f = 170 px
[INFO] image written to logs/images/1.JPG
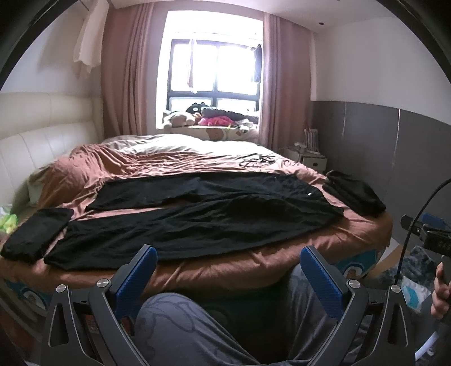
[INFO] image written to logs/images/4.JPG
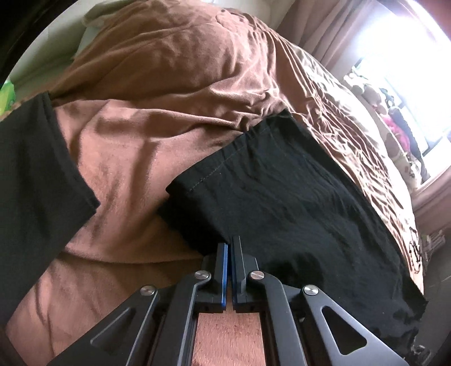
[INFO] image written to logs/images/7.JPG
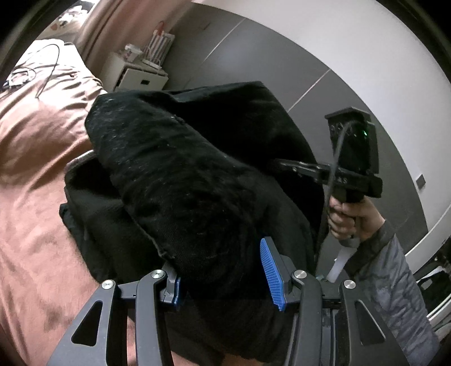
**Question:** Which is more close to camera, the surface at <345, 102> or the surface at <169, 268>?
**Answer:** The surface at <169, 268>.

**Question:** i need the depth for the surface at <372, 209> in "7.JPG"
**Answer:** 0.17 m.

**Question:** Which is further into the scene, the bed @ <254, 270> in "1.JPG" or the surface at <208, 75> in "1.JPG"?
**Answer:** The surface at <208, 75> in "1.JPG".

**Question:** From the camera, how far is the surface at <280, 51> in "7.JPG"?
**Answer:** 0.73 m.

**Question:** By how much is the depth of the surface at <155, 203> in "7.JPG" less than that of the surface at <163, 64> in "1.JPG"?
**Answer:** 1.46 m.

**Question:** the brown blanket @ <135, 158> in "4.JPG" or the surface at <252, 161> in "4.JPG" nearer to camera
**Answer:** The brown blanket @ <135, 158> in "4.JPG".

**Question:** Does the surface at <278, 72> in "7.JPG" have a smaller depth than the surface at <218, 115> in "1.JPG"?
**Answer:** Yes.

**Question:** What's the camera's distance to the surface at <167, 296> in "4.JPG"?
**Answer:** 0.07 m.

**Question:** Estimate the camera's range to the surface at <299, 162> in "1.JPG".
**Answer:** 1.72 m.

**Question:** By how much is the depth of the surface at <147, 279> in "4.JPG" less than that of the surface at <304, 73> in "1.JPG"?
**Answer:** 1.50 m.

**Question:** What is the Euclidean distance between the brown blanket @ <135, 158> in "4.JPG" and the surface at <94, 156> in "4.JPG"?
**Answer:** 0.05 m.

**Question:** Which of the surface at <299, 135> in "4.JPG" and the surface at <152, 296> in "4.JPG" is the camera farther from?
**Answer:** The surface at <299, 135> in "4.JPG".

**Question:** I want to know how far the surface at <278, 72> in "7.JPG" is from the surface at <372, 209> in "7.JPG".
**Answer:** 0.97 m.

